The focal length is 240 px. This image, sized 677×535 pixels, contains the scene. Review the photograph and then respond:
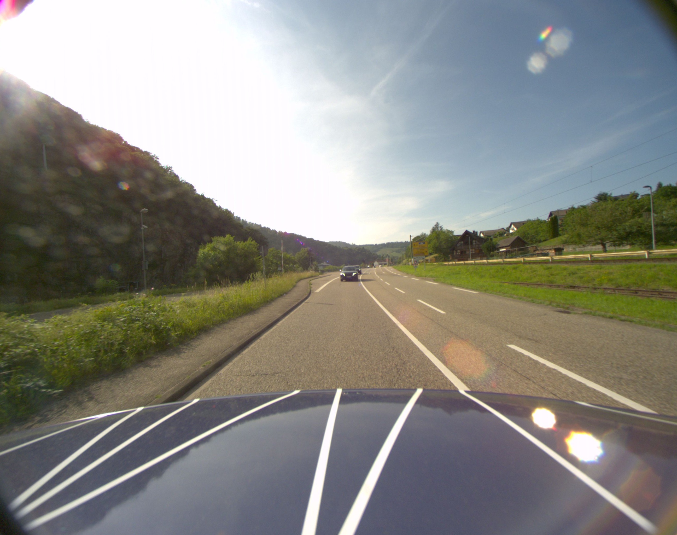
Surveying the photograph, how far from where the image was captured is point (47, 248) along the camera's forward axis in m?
58.8

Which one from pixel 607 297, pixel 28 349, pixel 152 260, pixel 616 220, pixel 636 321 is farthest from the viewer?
pixel 152 260

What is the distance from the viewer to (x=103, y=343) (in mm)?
3725

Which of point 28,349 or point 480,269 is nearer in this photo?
point 28,349

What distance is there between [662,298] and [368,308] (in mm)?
11055

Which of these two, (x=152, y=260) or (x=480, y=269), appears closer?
(x=480, y=269)

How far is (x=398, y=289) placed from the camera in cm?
1643

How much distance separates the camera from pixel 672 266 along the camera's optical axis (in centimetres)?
1072

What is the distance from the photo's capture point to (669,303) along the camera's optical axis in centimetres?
781

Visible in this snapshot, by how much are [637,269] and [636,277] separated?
1051 millimetres

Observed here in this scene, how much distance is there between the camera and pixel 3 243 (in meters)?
51.0

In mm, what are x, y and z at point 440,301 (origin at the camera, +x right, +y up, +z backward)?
(4538, -1396, -10718)

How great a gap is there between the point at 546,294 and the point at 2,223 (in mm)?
94741

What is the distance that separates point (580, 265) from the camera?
1561 centimetres

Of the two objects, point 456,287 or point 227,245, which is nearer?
point 456,287

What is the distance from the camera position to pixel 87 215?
218 ft

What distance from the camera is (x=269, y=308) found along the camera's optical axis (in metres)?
9.70

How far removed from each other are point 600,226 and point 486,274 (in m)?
18.8

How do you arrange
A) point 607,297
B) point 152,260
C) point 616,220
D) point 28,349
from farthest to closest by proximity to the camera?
point 152,260
point 616,220
point 607,297
point 28,349

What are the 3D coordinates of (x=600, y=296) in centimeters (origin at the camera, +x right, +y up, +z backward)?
(1009, -100, -919)

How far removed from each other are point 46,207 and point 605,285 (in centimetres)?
10020

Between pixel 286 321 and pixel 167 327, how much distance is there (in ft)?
10.7

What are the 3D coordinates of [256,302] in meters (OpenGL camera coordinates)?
(-3.03, -1.15, -8.60)
